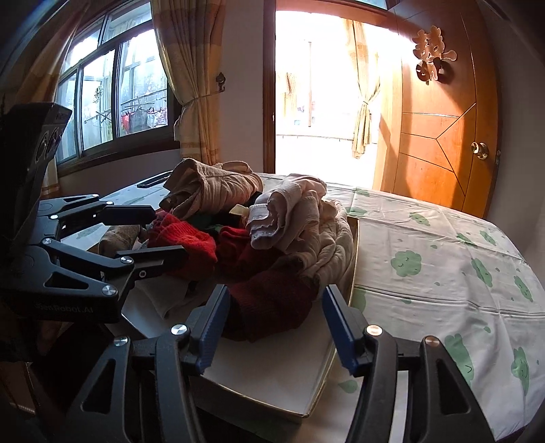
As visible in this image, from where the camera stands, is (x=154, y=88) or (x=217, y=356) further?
(x=154, y=88)

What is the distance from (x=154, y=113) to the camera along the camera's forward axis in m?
1.142

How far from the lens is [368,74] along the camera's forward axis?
2019 millimetres

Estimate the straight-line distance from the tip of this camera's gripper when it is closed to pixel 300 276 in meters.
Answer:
0.041

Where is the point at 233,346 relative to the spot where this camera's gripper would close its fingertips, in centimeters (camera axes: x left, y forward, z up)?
(3.3, 1.6, -5.1)

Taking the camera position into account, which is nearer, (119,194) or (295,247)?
(295,247)

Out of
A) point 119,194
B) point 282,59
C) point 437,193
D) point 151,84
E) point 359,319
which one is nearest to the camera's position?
point 359,319

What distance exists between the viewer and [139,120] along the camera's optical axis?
1.158 m

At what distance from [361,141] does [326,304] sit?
9.770 ft

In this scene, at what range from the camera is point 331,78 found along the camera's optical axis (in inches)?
84.85

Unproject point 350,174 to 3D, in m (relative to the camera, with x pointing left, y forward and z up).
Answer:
(-1.101, 2.793, 0.855)

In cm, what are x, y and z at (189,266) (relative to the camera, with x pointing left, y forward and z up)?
(7.4, 17.1, -2.8)

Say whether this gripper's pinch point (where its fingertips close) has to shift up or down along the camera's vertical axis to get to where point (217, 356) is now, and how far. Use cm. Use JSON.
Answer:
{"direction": "down", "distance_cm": 5.6}

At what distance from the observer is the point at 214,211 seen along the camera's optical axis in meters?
0.243

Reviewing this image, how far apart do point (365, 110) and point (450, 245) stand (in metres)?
2.799

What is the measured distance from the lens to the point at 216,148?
3.907ft

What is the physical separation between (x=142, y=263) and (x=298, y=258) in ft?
0.413

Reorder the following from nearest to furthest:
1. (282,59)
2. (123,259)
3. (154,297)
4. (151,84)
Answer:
(123,259)
(154,297)
(151,84)
(282,59)

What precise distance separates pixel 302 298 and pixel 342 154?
2907 mm

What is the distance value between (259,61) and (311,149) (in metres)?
1.787

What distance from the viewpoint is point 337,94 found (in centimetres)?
226.5

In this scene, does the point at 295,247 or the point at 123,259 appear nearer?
the point at 123,259

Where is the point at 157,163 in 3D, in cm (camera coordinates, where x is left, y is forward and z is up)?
(78.6, 119.1, 47.2)

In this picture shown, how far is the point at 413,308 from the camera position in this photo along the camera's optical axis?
165 mm

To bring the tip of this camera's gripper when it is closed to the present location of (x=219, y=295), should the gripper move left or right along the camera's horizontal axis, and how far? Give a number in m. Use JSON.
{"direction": "left", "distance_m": 0.030}

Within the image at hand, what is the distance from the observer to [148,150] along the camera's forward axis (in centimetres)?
115.1

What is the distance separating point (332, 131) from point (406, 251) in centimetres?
274.5
